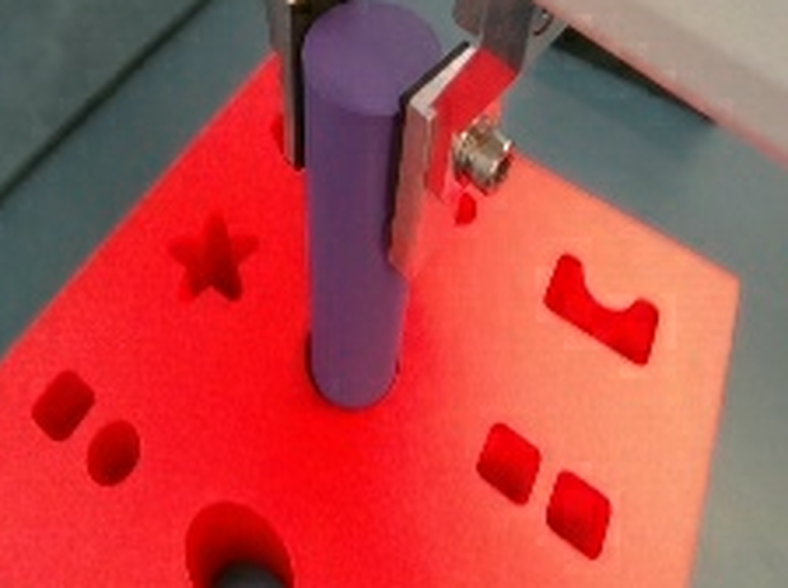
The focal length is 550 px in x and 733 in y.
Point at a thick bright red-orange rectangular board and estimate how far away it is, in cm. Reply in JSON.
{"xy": [502, 544], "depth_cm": 17.5}
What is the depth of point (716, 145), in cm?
33.6
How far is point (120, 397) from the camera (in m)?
0.197
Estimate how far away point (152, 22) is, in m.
0.371
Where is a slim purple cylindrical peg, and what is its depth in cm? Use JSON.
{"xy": [358, 61], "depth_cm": 12.5}
